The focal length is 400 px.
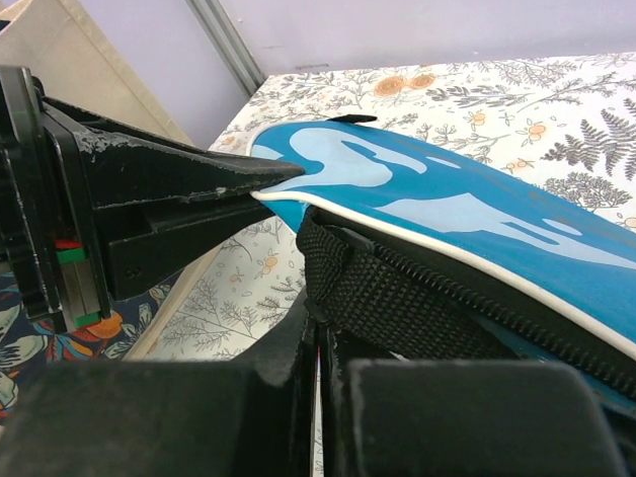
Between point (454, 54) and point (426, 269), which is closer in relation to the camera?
point (426, 269)

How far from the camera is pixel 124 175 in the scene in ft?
0.386

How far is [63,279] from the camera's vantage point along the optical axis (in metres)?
0.118

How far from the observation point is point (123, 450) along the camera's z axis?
1.15 inches

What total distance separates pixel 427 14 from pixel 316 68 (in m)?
0.197

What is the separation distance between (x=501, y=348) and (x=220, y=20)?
2.110ft

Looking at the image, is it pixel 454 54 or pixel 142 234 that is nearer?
pixel 142 234

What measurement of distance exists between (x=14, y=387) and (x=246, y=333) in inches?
12.84

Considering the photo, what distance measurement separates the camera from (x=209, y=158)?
0.449 ft

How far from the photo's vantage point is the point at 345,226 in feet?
0.397

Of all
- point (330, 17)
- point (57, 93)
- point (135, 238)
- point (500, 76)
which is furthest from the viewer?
point (330, 17)

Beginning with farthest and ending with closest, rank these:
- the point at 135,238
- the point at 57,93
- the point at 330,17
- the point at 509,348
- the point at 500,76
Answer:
the point at 330,17 > the point at 500,76 > the point at 57,93 > the point at 135,238 > the point at 509,348

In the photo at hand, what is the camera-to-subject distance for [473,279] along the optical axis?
10.1 centimetres

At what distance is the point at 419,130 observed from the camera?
0.416 m

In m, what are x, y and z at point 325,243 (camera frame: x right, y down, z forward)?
(0.002, 0.001, 0.111)

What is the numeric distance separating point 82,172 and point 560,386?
120 millimetres

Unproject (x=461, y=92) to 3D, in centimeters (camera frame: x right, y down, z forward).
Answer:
(15.4, -15.7, 42.5)

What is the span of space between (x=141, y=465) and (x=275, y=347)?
59mm

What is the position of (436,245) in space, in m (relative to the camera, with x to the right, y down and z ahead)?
(0.033, 0.002, 0.110)

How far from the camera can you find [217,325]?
0.368m

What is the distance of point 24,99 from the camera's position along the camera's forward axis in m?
0.102

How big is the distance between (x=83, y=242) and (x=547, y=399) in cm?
12.3

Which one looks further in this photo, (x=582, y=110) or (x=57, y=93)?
(x=582, y=110)
